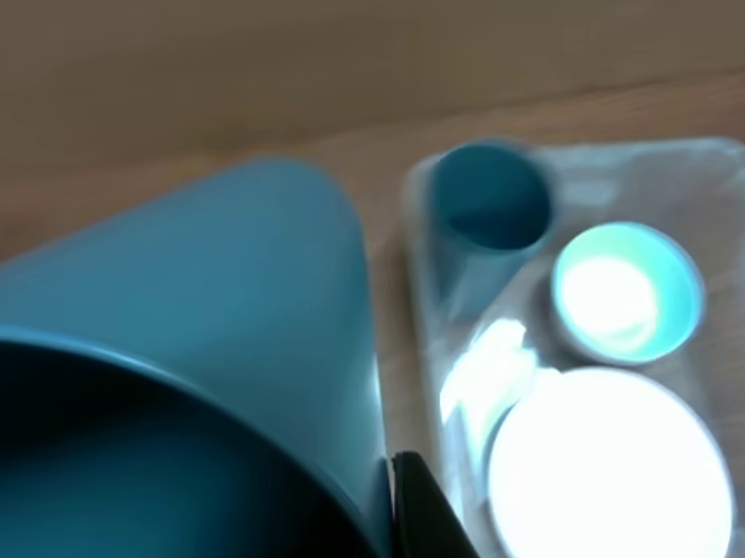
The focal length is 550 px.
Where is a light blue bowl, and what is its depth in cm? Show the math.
Position in the image: (627, 284)
Edges: (627, 223), (627, 364)
Apparent size = 364 - 223 = 141 px
Real size ~ 12.4 cm
Distance from the camera = focal length * real size / apparent size = 550 * 12.4 / 141 = 48.4 cm
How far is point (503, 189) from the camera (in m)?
0.414
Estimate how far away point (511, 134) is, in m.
0.602
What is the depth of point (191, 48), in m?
0.466
